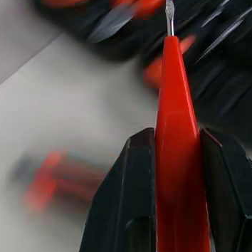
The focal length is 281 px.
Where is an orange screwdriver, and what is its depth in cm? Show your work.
Location: (176, 166)
Edges: (155, 143), (200, 142)
Size in the image = sqrt((200 - 155)**2 + (143 - 142)**2) = 45 px
Physical size ~ 1.4 cm
Depth = focal length * physical size / size in the image = 281 * 1.4 / 45 = 8.7 cm
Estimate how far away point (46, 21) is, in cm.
25.7
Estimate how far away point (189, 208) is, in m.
0.083
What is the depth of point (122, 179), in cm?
6.6
